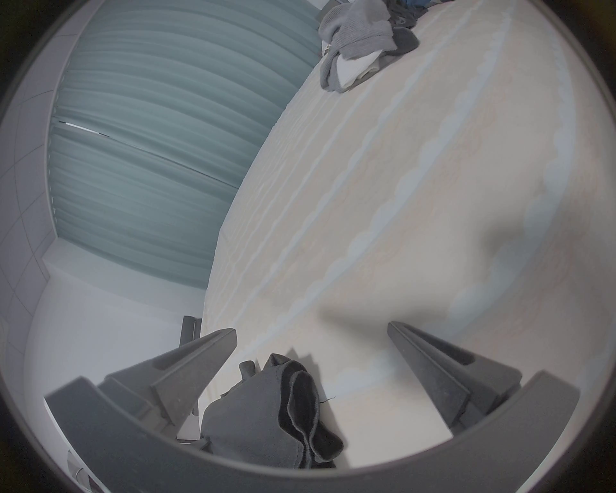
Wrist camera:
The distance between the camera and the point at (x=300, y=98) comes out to 55.8 centimetres.
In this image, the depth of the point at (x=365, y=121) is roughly 15.6 centimetres.
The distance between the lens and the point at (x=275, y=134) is 67.8 centimetres.
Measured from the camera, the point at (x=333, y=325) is 11.6 centimetres away.
